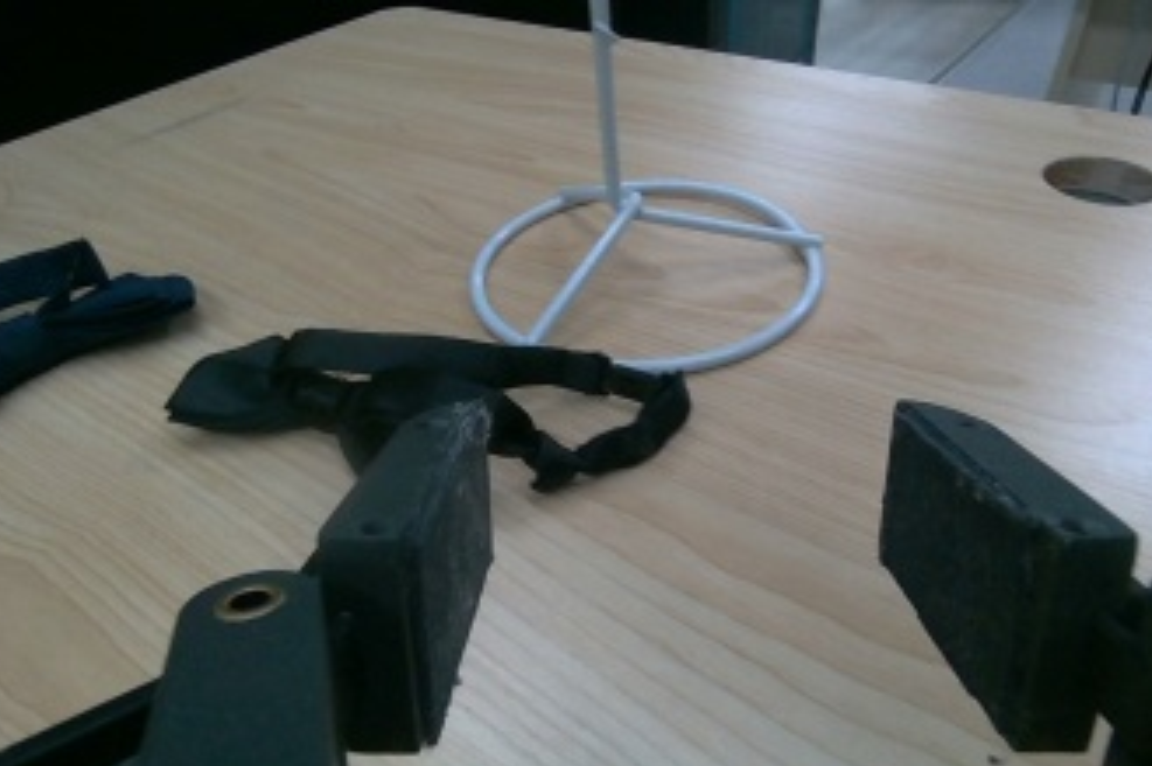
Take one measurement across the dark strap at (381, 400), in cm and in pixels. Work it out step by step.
True span ≈ 15.6 cm
Endpoints: (182, 378), (669, 433)
Span in pixels = √((669 - 182)² + (433 - 378)²) = 490 px
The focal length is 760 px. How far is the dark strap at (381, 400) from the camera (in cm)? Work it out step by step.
Distance = focal length × true span / span in pixels = 760 × 15.6 / 490 = 24.2 cm
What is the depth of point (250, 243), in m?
0.340
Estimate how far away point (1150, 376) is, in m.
0.241
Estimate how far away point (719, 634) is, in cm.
18.2
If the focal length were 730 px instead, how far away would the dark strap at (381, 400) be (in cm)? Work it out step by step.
Distance = focal length × true span / span in pixels = 730 × 15.6 / 490 = 23.2 cm
